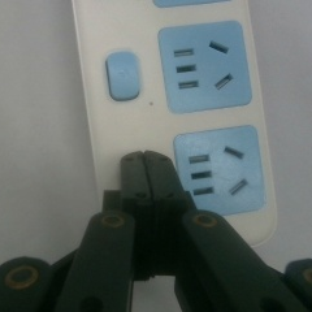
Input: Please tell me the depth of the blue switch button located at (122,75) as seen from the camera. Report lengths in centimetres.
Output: 10.6 cm
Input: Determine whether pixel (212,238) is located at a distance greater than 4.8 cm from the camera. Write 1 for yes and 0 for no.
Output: 1
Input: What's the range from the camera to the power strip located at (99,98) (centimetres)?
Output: 10.6 cm
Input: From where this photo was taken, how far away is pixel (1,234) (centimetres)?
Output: 12.4 cm
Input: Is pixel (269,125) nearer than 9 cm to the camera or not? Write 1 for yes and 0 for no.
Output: 0
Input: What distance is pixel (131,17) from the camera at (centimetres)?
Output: 10.8 cm
